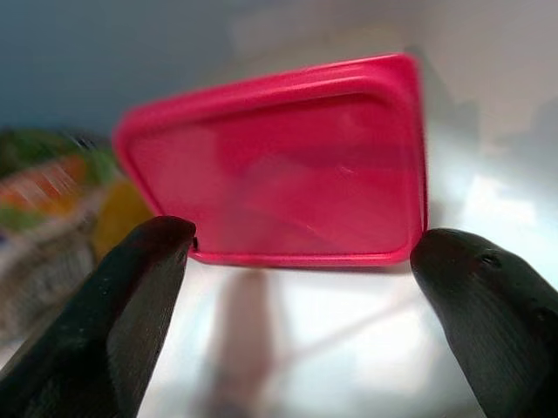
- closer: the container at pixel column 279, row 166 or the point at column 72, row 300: the point at column 72, row 300
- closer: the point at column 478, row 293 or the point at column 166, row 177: the point at column 478, row 293
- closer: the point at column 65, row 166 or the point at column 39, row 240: the point at column 39, row 240
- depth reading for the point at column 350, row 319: 0.114 meters
